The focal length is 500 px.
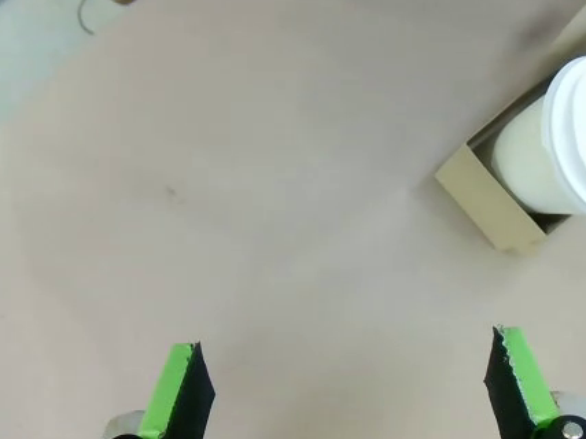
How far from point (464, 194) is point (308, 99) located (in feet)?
0.493

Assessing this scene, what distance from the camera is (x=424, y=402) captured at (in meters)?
0.365

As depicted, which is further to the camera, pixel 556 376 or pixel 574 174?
pixel 556 376

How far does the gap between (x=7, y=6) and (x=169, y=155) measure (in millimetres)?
1629

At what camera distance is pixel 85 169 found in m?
0.407

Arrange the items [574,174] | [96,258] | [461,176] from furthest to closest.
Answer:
[96,258]
[461,176]
[574,174]

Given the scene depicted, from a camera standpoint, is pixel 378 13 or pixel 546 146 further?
pixel 378 13

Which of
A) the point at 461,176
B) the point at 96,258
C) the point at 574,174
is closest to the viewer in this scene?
the point at 574,174

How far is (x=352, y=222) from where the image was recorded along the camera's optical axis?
390 millimetres

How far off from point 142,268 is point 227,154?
116 millimetres

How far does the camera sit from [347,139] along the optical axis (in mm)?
400

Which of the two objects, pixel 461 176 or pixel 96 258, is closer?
pixel 461 176

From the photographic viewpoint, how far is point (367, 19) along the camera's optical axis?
0.417 m

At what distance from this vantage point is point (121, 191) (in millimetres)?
402

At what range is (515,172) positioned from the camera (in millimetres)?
293

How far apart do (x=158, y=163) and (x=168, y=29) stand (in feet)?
0.419

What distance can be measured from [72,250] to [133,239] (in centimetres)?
5.9

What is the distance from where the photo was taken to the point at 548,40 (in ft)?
1.337

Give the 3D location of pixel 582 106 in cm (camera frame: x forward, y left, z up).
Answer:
(21.7, -14.5, 5.8)

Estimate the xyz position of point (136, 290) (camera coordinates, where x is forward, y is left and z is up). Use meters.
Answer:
(0.389, 0.128, -0.057)

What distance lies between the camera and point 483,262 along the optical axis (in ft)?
1.242

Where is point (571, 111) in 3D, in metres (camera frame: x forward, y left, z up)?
(0.218, -0.139, 0.055)

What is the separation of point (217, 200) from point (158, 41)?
16.1 cm
